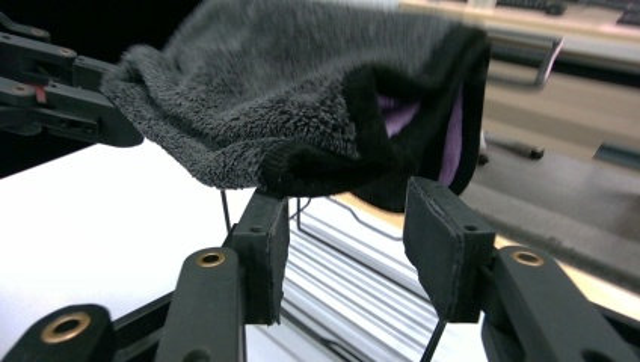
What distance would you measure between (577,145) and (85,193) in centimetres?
144.9

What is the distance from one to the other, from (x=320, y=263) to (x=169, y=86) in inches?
10.96

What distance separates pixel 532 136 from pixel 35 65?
56.65 inches

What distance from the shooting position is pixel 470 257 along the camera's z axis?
7.0cm

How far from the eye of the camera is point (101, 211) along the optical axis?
0.432m

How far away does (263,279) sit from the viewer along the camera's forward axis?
0.072 m

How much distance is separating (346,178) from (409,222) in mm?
36

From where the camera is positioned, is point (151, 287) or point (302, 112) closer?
point (302, 112)

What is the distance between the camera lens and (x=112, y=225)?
41.3 centimetres

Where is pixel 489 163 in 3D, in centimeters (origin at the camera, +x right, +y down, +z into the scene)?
(90.1, -9.0, 172.7)

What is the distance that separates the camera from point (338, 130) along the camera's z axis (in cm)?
10.0

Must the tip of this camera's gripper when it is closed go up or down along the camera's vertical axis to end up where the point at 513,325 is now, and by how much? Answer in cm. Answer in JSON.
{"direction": "down", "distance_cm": 1.9}

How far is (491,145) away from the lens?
6.188ft

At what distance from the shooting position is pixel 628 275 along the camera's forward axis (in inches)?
46.19

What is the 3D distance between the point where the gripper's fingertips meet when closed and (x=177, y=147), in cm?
7.4

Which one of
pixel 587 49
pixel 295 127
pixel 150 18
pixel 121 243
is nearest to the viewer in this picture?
pixel 295 127

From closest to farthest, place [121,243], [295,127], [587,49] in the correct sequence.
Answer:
[295,127]
[121,243]
[587,49]

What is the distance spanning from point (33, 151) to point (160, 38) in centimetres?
68.7

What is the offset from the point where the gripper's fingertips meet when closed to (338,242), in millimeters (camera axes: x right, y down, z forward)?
(15, 70, 297)

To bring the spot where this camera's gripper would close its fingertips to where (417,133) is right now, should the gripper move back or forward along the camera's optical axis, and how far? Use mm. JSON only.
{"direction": "forward", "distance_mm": 19}

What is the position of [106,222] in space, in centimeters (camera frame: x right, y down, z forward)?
(-27.2, 5.4, 41.7)

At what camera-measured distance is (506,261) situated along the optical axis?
6.5 centimetres

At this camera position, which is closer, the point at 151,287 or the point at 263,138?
the point at 263,138

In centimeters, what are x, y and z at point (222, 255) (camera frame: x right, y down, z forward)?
(-2.0, 1.6, 6.8)

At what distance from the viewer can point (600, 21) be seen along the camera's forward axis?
109.3cm

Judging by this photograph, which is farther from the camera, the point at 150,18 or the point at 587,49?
the point at 150,18

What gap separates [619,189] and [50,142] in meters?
2.582
